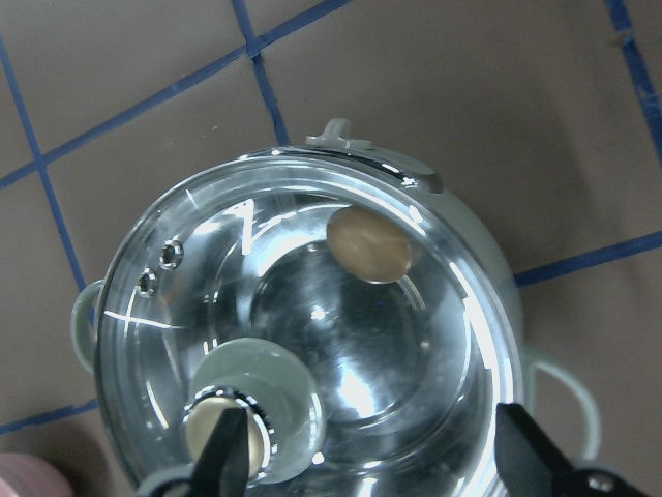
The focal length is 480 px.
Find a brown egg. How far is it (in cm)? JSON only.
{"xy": [368, 245], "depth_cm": 28.2}
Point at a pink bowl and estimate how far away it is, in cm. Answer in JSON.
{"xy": [26, 475], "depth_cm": 44.2}
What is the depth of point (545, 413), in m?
0.344
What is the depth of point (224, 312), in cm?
31.9
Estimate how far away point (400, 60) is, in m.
0.346
